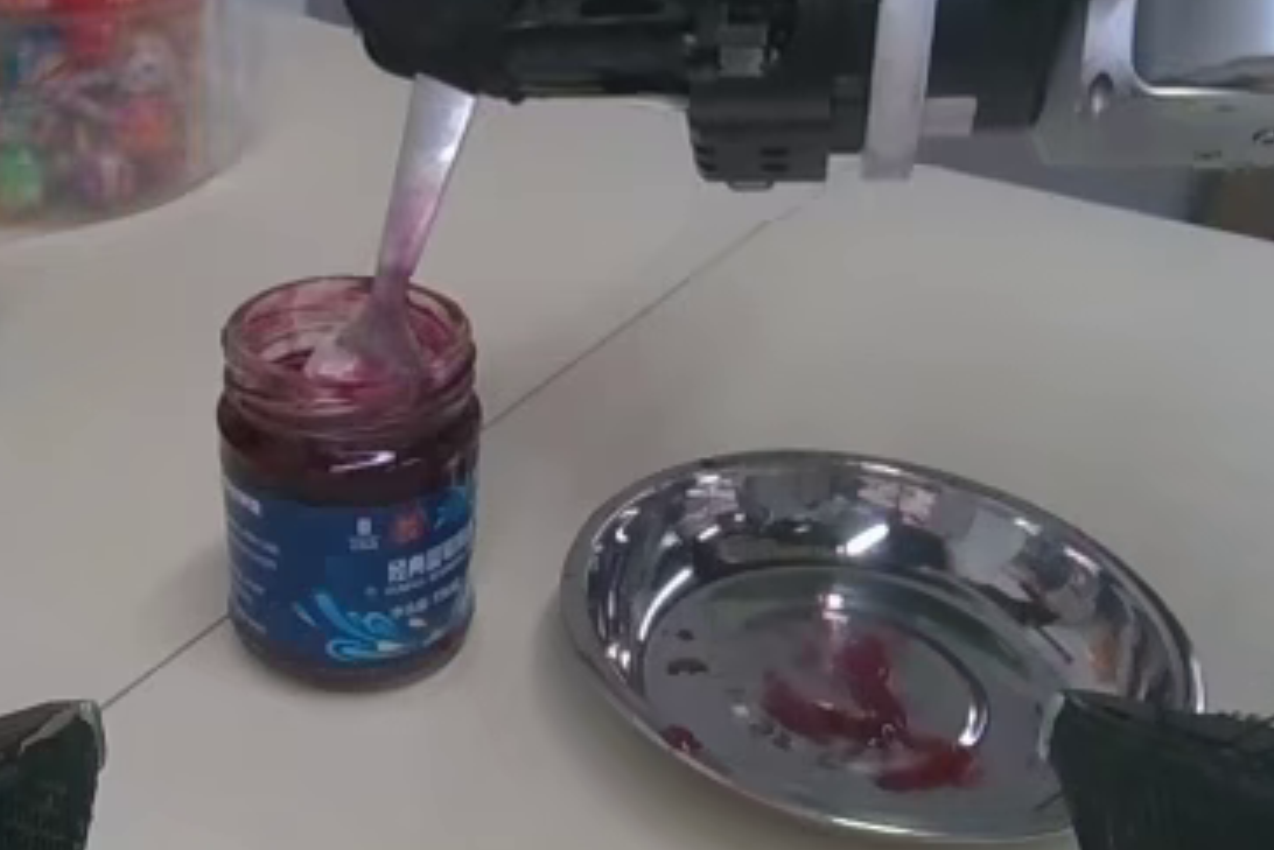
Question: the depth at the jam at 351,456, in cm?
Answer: 28.8 centimetres.

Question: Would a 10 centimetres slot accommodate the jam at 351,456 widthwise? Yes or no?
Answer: Yes.

